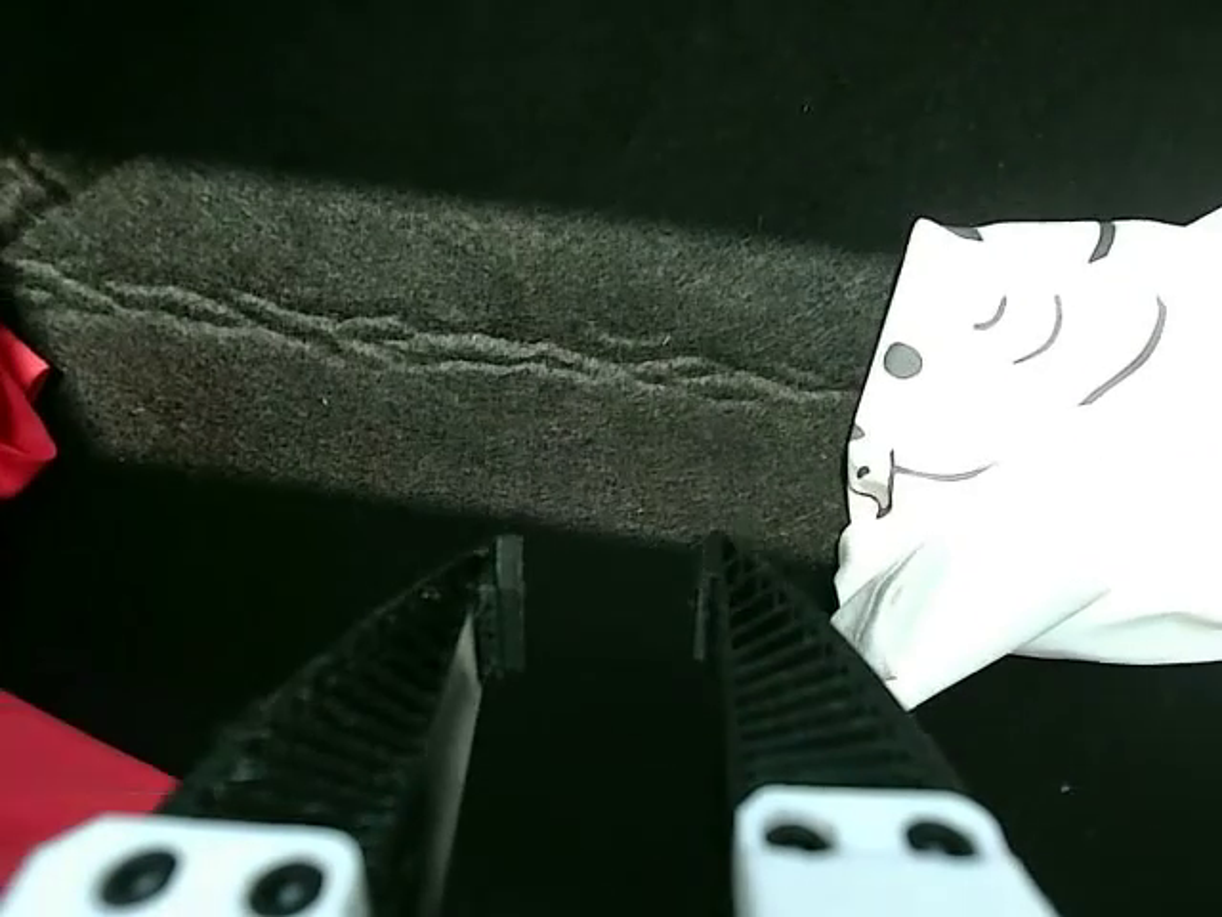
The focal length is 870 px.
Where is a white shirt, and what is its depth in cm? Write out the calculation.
Position in the image: (1039, 497)
Edges: (1027, 222), (1027, 656)
Size in pixels = 656 - 222 = 434 px
Actual size ~ 12.4 cm
Distance = focal length * actual size / size in pixels = 870 * 12.4 / 434 = 24.9 cm
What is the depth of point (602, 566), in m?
0.25
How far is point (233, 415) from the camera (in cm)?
23.9
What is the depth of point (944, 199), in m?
0.23
